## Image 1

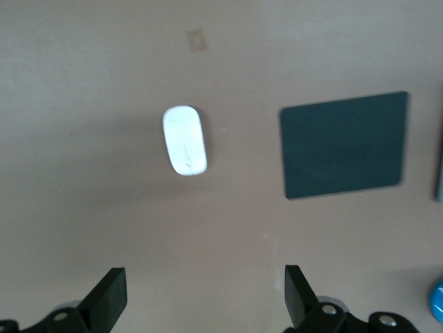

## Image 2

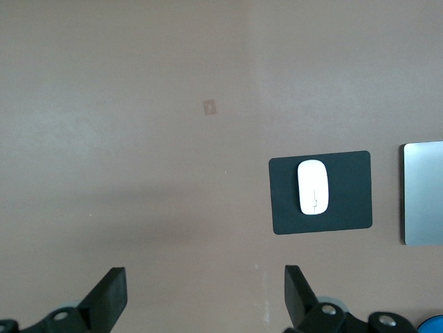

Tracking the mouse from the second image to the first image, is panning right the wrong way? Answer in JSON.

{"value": "yes"}

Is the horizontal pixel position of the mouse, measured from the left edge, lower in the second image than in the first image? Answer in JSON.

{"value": "no"}

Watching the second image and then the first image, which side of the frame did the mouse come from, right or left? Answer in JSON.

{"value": "right"}

